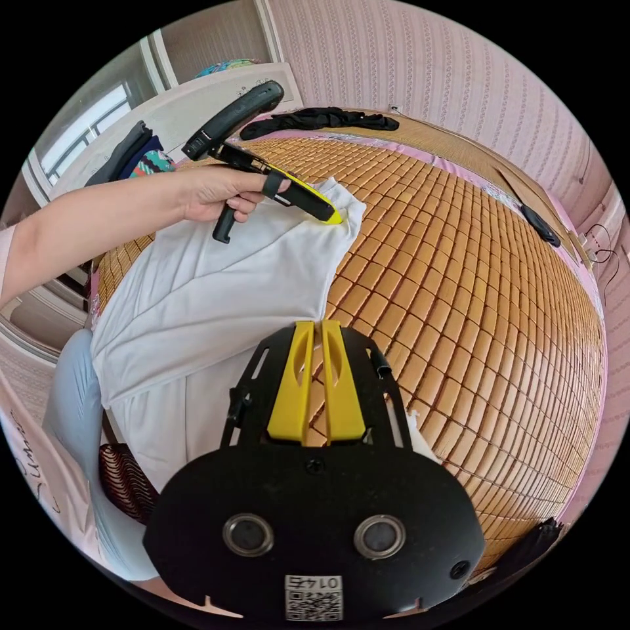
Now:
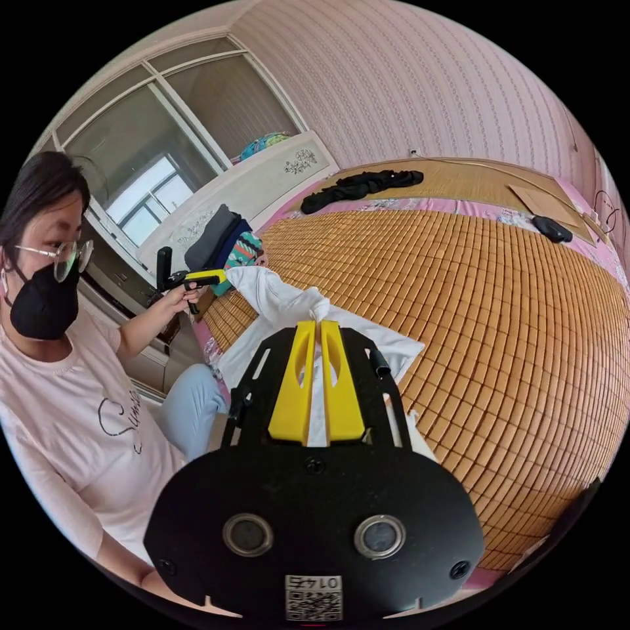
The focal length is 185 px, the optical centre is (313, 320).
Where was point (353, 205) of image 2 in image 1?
[302, 134]
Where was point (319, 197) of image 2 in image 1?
[265, 123]
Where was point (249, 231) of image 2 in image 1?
[157, 150]
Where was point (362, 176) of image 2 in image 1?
[325, 110]
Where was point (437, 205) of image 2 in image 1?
[409, 151]
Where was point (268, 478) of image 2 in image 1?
on the gripper
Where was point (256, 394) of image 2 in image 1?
on the gripper
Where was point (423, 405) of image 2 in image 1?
hidden
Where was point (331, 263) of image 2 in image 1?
hidden
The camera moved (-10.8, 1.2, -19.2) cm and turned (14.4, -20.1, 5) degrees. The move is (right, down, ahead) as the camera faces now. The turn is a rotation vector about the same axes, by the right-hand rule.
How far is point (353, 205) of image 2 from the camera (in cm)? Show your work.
In image 1: (302, 134)
Lens distortion: too large to triangulate
Depth ~ 88.4 cm
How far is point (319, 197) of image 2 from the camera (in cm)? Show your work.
In image 1: (265, 123)
Lens distortion: too large to triangulate
Depth ~ 105.8 cm
